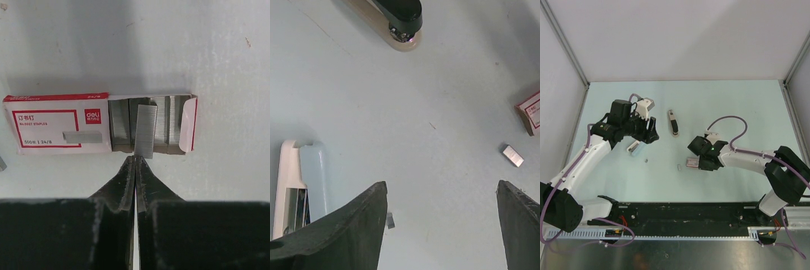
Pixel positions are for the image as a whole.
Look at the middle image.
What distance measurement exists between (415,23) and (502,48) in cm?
11.5

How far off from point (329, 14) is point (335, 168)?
16.2 cm

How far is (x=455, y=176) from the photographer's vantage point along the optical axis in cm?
33.3

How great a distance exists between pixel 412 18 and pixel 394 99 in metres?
0.088

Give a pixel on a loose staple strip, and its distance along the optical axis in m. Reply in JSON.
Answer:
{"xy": [512, 155], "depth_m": 0.333}

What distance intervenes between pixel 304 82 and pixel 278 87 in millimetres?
26

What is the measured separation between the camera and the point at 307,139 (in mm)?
325

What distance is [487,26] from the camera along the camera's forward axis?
33.6 cm

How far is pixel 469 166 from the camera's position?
333 millimetres

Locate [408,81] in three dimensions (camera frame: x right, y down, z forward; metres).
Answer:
(0.004, -0.058, 0.334)

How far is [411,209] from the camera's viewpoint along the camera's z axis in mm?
329

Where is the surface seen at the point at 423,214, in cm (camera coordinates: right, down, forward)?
(2.2, 9.0, 33.0)

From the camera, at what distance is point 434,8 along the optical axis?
0.336 meters

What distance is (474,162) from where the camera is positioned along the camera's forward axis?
0.333 metres

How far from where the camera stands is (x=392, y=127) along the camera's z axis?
0.332 meters
